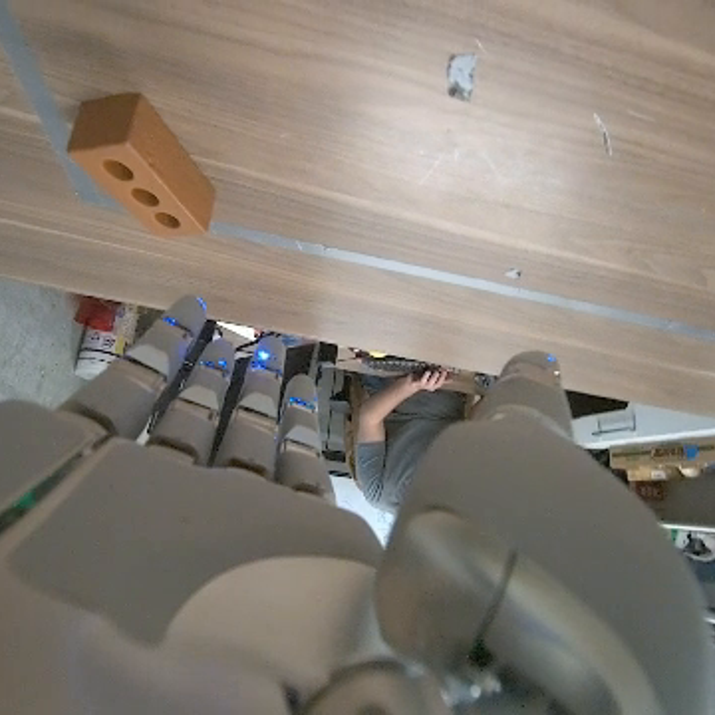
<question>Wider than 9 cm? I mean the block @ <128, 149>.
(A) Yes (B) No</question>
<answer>(B) No</answer>
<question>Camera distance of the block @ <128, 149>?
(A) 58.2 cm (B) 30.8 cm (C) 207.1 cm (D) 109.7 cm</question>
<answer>(B) 30.8 cm</answer>
